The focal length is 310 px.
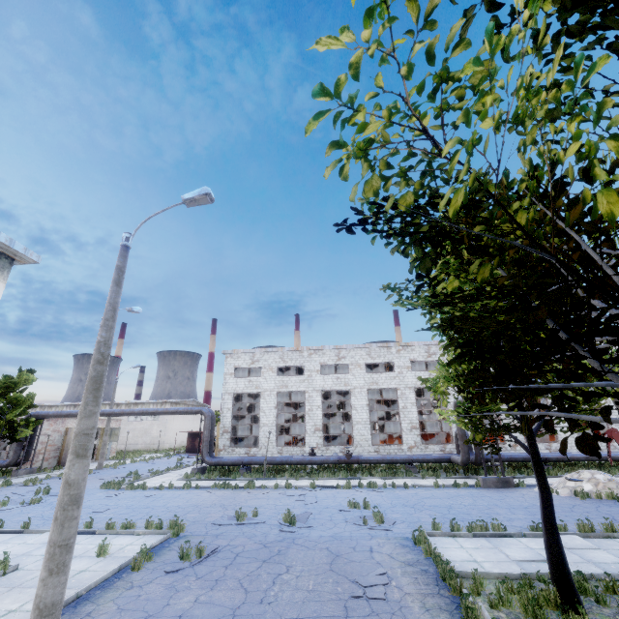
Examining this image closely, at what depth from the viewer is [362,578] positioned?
7801 mm

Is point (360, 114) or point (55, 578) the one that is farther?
point (55, 578)

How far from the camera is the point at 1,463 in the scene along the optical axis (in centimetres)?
2691

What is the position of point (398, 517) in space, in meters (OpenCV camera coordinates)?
(3.72, 8.67, 12.88)

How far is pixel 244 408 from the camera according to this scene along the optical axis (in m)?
37.6

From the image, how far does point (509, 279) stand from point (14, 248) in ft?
50.1

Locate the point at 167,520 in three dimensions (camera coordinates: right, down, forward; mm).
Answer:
(-6037, 9005, 13188)

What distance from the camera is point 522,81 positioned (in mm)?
2260

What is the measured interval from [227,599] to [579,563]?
30.7ft

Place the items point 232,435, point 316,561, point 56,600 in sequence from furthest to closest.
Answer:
1. point 232,435
2. point 316,561
3. point 56,600

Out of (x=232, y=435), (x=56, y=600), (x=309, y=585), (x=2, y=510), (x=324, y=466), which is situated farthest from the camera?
(x=232, y=435)

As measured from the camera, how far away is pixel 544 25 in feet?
6.96

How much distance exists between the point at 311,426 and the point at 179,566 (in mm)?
21698

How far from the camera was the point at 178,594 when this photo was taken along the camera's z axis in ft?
24.1

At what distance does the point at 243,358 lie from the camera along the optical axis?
32.7 meters

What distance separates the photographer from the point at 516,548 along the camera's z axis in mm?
9422

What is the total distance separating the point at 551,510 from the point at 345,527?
7.49m

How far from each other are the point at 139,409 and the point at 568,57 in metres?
32.1

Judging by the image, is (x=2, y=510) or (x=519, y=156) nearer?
(x=519, y=156)

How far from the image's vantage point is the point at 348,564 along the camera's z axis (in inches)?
343

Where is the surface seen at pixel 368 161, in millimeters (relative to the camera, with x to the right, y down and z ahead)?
(522, -1302, 2715)

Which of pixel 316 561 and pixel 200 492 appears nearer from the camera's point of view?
pixel 316 561

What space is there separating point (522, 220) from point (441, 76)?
1.84 meters
